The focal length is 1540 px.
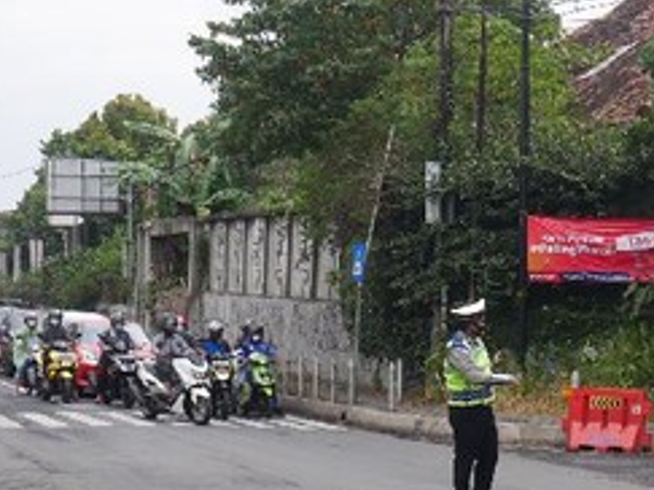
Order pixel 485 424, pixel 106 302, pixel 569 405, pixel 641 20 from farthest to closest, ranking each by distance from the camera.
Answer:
pixel 106 302, pixel 641 20, pixel 569 405, pixel 485 424

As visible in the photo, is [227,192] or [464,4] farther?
[227,192]

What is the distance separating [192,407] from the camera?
22.8 meters

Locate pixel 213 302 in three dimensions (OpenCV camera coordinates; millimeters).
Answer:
(-3205, 1656, 44003)

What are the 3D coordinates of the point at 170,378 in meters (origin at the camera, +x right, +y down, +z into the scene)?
(-2.38, 2.04, 23.59)

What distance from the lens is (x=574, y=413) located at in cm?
1912

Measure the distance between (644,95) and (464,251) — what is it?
10.5 meters

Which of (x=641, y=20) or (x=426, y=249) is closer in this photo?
(x=426, y=249)

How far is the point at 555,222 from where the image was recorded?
2339 centimetres

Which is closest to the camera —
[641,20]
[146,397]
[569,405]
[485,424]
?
[485,424]

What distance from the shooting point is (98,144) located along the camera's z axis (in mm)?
70296

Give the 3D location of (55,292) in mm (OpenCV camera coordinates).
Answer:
(-11398, 2008, 65402)

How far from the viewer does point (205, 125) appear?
51764 millimetres

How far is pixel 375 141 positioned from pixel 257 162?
8249 mm

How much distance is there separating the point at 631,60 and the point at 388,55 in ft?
24.2

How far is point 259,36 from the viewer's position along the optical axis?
34356mm

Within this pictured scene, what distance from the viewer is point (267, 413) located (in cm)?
2532

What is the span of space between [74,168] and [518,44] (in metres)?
34.5

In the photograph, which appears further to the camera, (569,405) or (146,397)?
(146,397)

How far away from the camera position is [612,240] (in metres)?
23.2

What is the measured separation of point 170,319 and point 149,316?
964 inches

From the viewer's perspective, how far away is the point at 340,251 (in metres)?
29.4

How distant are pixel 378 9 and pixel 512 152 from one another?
8989 millimetres
